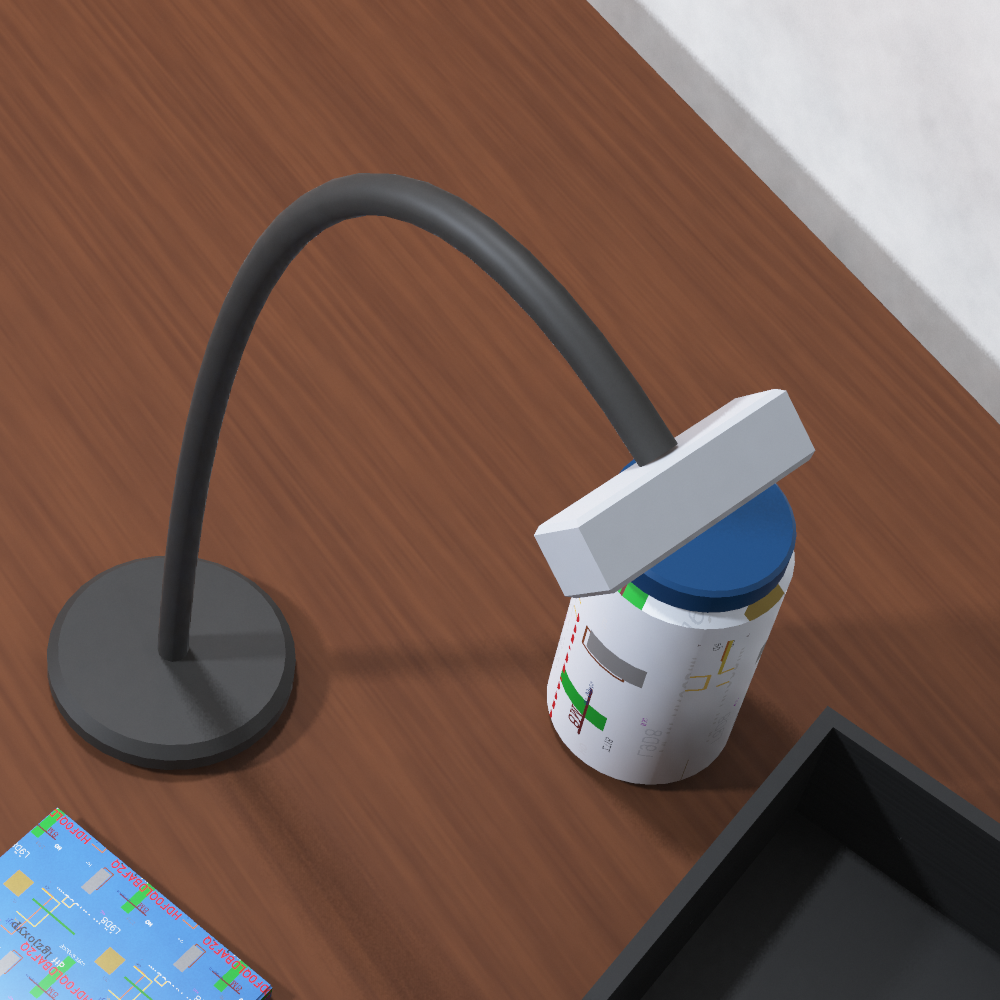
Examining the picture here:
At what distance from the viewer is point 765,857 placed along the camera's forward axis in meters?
1.112

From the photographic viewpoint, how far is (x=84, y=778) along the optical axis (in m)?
1.092

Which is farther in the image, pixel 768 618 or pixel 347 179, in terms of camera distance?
pixel 768 618

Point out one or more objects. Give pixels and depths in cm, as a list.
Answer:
- jar (673,649): 103.9 cm

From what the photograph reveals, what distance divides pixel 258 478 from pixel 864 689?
1.030 ft

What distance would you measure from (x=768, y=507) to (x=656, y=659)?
0.081m

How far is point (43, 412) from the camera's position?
1.216 meters

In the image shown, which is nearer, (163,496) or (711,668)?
(711,668)

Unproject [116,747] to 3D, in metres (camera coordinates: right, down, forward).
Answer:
(-0.171, 0.110, 1.088)

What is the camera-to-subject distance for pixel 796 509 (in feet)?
4.084

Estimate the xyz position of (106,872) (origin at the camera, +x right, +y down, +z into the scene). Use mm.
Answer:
(-170, 161, 1054)

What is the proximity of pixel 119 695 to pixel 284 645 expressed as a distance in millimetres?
80

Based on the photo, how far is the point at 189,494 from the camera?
3.315ft

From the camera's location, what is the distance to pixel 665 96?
142.2 cm

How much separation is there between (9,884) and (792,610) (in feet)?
1.324

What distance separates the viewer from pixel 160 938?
1039mm

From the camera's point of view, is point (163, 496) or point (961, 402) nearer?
point (163, 496)

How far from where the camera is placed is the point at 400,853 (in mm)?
1091
